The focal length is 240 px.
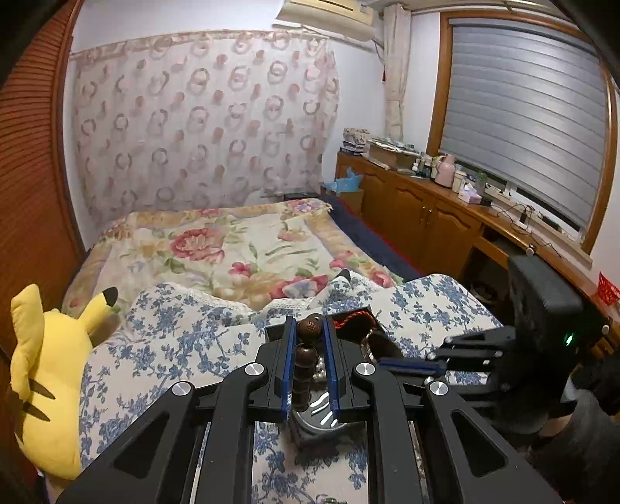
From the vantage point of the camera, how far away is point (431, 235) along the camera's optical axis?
1.40 meters

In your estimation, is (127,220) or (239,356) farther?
(127,220)

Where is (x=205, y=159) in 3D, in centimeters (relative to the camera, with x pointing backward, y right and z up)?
(-166.1, -84.2, 84.1)

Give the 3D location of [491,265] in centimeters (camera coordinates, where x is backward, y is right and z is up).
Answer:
(-131.4, 126.5, -1.0)

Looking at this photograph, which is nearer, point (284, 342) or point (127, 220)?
point (284, 342)

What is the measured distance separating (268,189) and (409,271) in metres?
1.52

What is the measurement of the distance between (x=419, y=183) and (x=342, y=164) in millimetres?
901

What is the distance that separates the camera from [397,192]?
1.59m

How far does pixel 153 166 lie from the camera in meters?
1.48

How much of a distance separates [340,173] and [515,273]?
2.22 metres

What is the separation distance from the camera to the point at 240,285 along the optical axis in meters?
0.78

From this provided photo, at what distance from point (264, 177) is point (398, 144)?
118.1 centimetres

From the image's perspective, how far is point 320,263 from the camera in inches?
37.24

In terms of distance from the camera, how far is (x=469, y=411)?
0.168ft

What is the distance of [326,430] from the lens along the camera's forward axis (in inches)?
6.35

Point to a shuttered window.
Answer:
[531,112]

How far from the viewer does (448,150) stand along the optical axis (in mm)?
1547

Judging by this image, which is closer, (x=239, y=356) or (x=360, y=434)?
(x=360, y=434)
